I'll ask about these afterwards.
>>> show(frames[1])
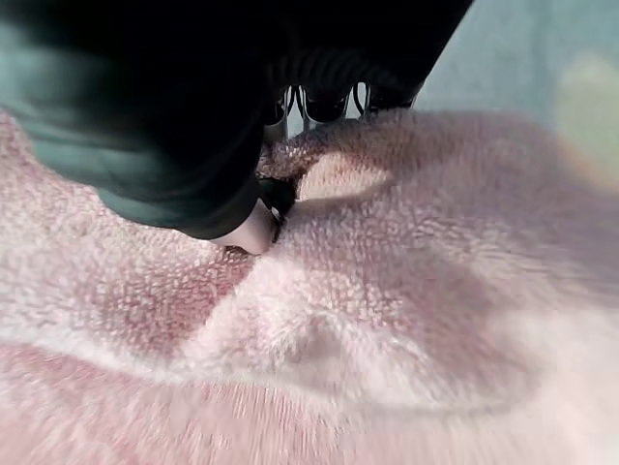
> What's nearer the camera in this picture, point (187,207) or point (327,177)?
point (187,207)
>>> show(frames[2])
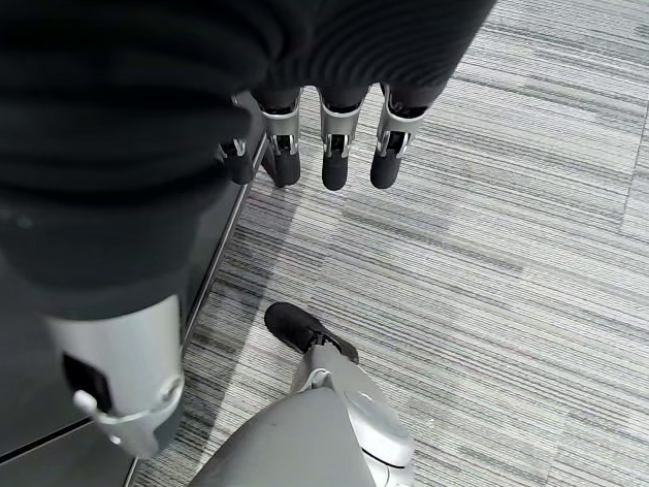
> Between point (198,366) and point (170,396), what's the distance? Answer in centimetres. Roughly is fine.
about 56 centimetres
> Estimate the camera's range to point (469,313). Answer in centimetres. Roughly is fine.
about 54 centimetres
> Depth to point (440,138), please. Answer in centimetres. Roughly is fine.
about 61 centimetres
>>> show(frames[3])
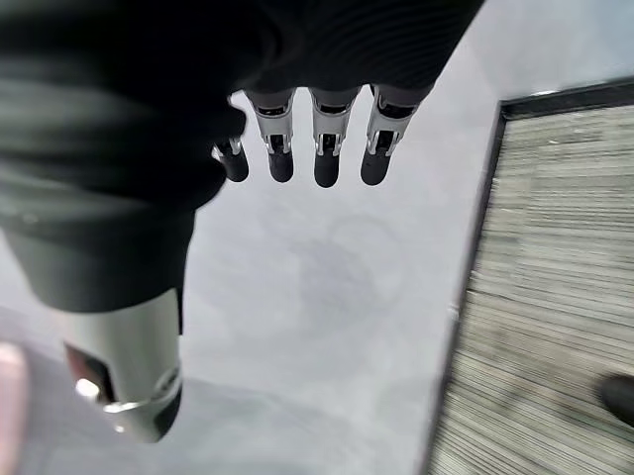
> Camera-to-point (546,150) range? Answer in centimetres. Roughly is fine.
about 68 centimetres
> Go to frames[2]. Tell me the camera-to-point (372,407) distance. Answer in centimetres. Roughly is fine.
about 27 centimetres
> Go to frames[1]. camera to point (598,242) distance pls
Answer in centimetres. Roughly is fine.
about 11 centimetres
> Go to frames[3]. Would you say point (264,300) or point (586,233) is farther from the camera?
point (586,233)
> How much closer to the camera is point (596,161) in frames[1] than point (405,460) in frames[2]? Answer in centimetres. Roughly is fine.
10 centimetres
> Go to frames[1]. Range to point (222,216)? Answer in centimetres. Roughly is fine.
about 8 centimetres
